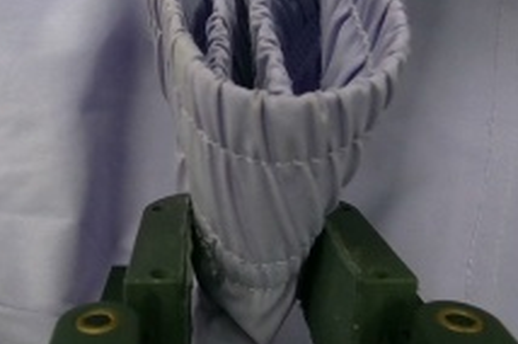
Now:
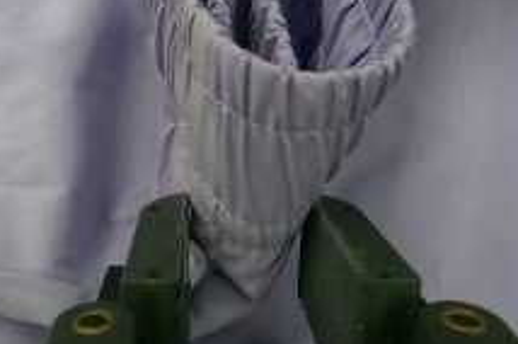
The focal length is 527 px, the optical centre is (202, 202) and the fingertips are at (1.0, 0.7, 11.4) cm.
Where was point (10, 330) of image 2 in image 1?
out of view
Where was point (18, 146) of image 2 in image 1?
[22, 170]
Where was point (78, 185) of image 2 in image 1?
[86, 214]
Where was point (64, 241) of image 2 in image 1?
[71, 274]
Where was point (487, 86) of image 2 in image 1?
out of view
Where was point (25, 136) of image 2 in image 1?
[30, 160]
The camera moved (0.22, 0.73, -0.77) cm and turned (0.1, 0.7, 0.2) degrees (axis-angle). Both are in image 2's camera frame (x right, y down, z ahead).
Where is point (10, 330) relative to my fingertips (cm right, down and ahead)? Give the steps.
Same point in image 1: out of view, so can't triangulate
Depth ≈ 13.3 cm
Right of the camera = (x - centre x) * depth / focal length = (10 - 202) * 13.3 / 527 = -4.8 cm
Down from the camera = (y - centre y) * depth / focal length = (330 - 202) * 13.3 / 527 = 3.2 cm
From the fingertips = (right, down, depth) - fingertips = (-4.8, 3.2, 13.3) - (1.0, 0.7, 11.4) = (-5.8, 2.5, 1.9) cm
Would closing now pinch that exact spot? no
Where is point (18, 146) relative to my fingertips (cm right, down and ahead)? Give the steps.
Same point in image 1: (22, 170)
Lens distortion: small
Without the rotation = (22, 170) rotated by (-0.1, -0.7, -0.2) degrees = (15, 171)
Disparity in y = 171 - 146 = 25 px
Pixels from centre = 171 - 202 = -31 px
Depth = (focal length * move down - pixels from centre * move ahead) / disparity = (527 * 0.73 - (-31) * (-0.77)) / 25 = (384.71 - 23.87) / 25 = 360.84 / 25 = 14.4 cm
Right of the camera = (x - centre x) * depth / focal length = (18 - 202) * 14.4 / 527 = -5.0 cm
Down from the camera = (y - centre y) * depth / focal length = (146 - 202) * 14.4 / 527 = -1.5 cm
From the fingertips = (right, down, depth) - fingertips = (-5.0, -1.5, 14.4) - (1.0, 0.7, 11.4) = (-6.0, -2.2, 3.0) cm
Would closing now pinch that exact spot? no
